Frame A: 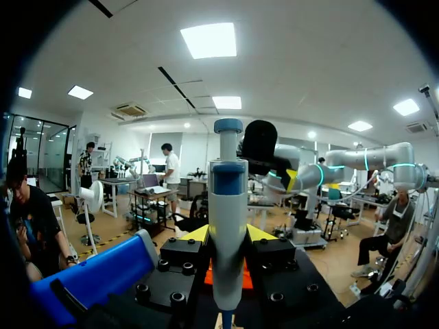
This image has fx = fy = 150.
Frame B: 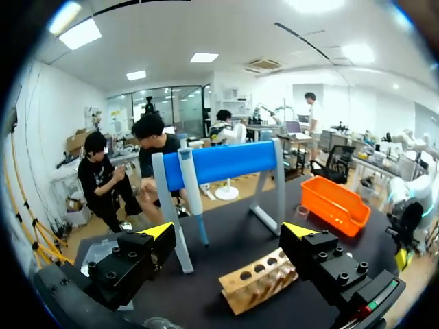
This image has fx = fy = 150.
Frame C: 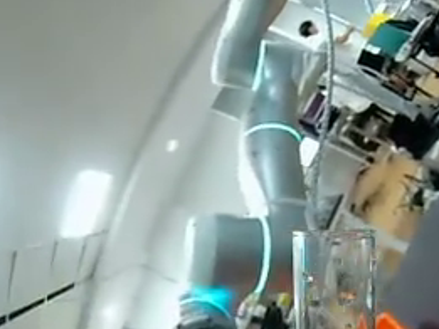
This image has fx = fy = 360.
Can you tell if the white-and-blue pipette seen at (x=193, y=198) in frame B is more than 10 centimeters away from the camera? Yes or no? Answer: yes
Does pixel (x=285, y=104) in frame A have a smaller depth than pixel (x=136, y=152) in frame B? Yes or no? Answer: no
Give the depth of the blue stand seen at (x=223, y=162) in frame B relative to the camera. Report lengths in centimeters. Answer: 30 centimeters
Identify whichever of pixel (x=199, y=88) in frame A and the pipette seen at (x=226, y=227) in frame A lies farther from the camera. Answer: pixel (x=199, y=88) in frame A
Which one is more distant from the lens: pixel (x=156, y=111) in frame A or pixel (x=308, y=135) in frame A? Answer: pixel (x=308, y=135) in frame A
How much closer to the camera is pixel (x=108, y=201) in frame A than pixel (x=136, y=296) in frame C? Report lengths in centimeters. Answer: 240 centimeters
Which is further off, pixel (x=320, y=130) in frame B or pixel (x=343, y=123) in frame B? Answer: pixel (x=343, y=123) in frame B
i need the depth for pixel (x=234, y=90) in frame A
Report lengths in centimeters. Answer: 244 centimeters
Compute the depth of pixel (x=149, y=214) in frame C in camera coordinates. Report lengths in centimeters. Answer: 483 centimeters
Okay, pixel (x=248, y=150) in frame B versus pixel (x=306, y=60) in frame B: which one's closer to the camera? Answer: pixel (x=248, y=150) in frame B
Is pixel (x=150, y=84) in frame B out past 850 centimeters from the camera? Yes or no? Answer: no
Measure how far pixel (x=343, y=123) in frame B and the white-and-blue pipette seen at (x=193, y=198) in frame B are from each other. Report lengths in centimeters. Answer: 537 centimeters
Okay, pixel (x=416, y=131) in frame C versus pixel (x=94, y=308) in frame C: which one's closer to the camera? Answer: pixel (x=416, y=131) in frame C
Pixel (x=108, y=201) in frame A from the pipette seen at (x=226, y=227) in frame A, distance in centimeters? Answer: 425 centimeters
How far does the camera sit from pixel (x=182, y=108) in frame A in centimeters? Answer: 340 centimeters
